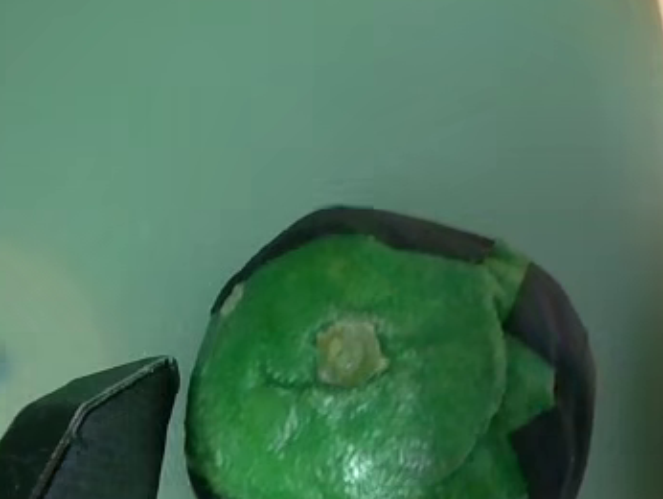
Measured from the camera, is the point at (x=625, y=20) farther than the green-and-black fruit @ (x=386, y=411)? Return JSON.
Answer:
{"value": true}
